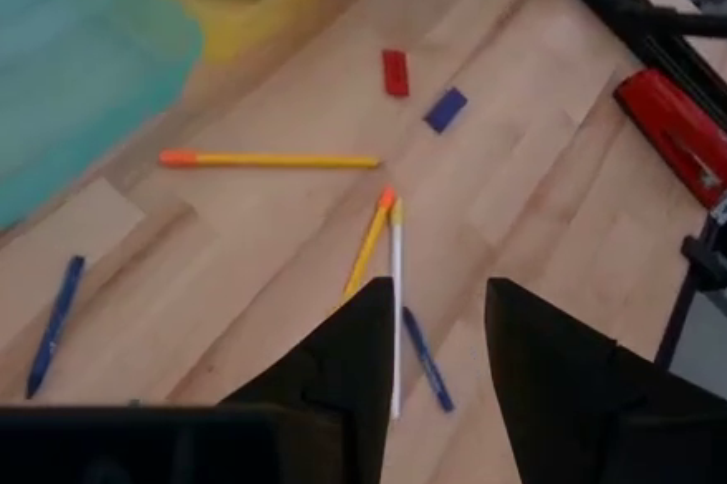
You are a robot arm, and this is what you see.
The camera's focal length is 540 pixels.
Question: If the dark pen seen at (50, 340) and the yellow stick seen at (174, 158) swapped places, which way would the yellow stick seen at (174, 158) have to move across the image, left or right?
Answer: Left

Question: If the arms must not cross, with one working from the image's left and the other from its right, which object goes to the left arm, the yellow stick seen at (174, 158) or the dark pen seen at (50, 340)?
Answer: The dark pen

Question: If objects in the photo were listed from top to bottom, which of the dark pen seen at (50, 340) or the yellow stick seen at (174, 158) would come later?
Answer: The dark pen

